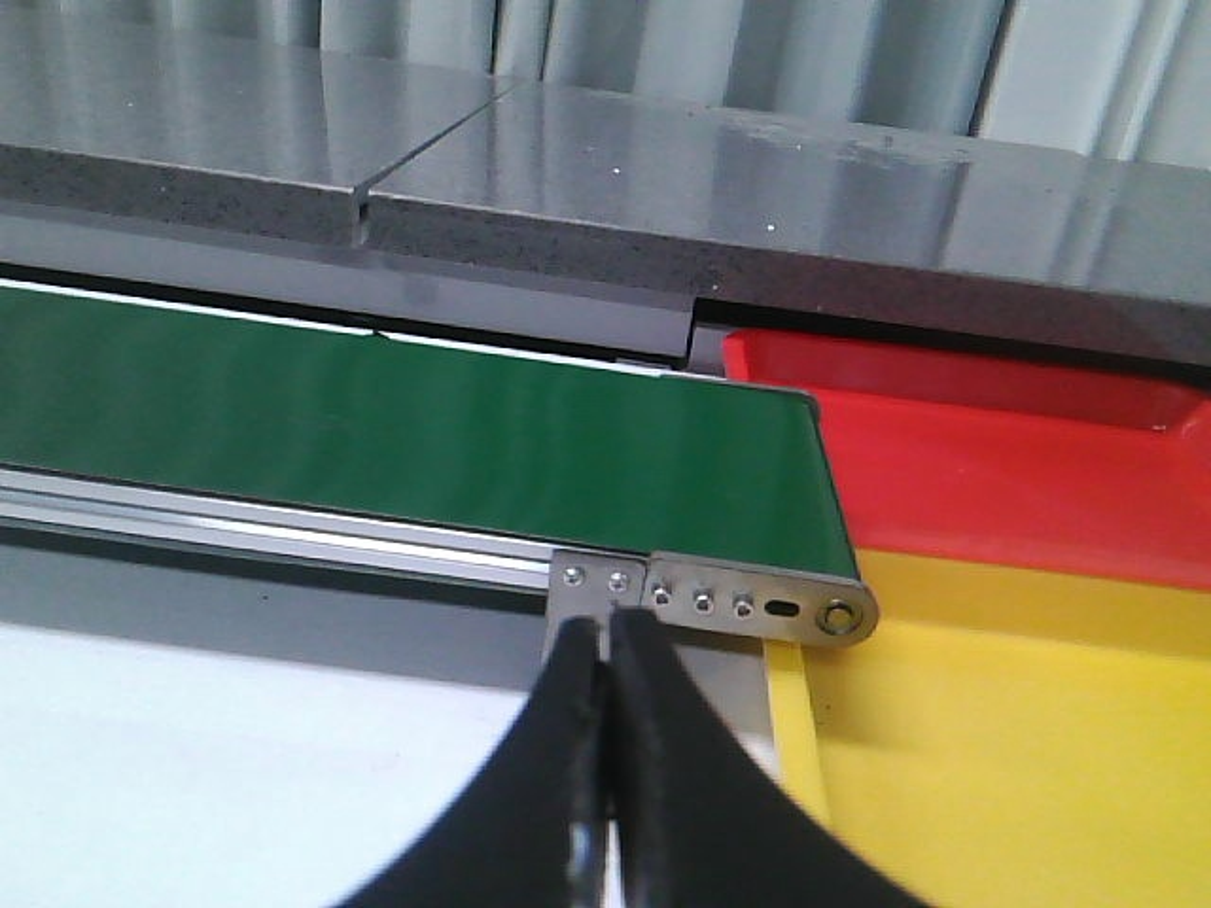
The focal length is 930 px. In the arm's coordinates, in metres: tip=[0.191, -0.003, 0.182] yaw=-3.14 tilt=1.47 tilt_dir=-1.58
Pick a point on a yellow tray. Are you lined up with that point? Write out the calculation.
Yellow tray: at (1005, 738)
Going straight down, the gripper lands: below the picture
Gap right in the picture ≈ 0.165 m
Gap up in the picture ≈ 0.180 m
Picture right, in the arm's axes = (cos(yaw), sin(yaw)) = (cos(-3.14), sin(-3.14)) = (-1.000, -0.002)
Picture up, in the arm's axes = (-sin(yaw), cos(yaw)) = (0.002, -1.000)
Move = gap right × picture right + gap up × picture up = 0.165 × (-1.000, -0.002) + 0.180 × (0.002, -1.000) = (-0.165, -0.180) m
Target = tip + move = (0.191, -0.003) + (-0.165, -0.180) = (0.026, -0.183) m
Length of the move = √((-0.165)² + (-0.180)²) = 0.244 m
Lined up (within 0.02 m)? 0.244 ≥ 0.02, so no
